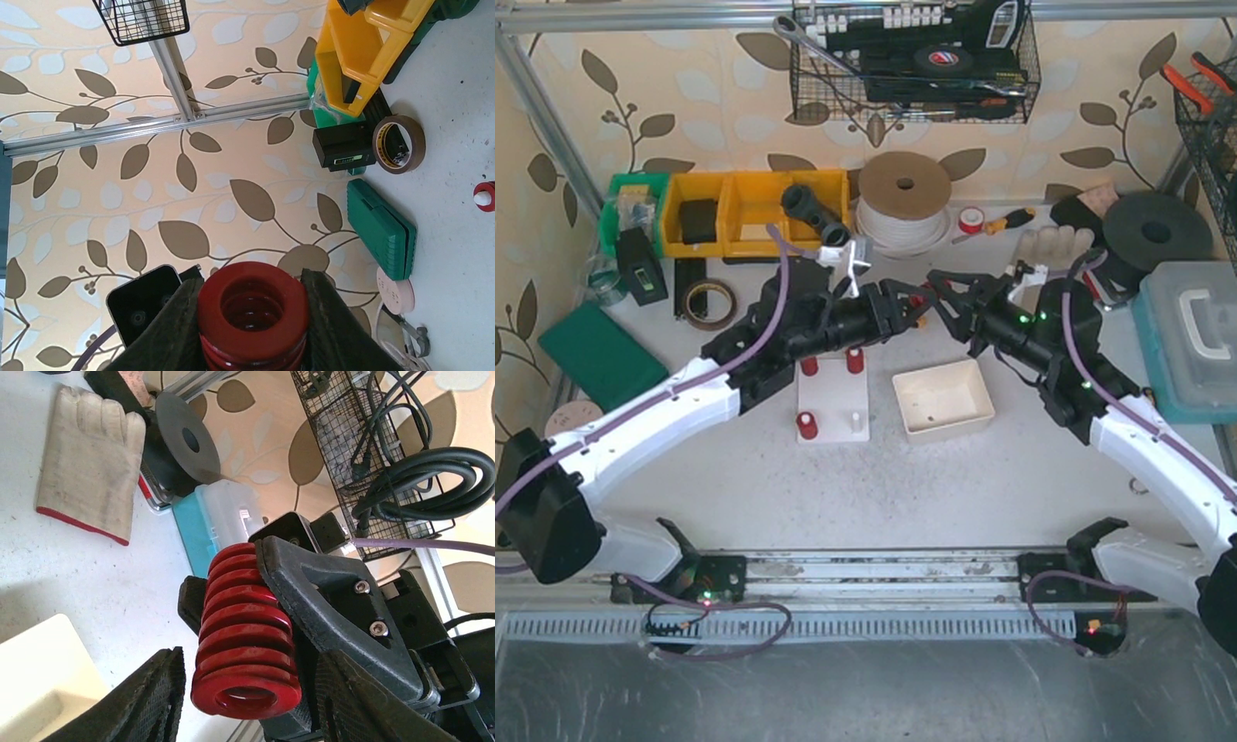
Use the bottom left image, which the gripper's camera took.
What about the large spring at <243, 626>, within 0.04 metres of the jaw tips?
yes
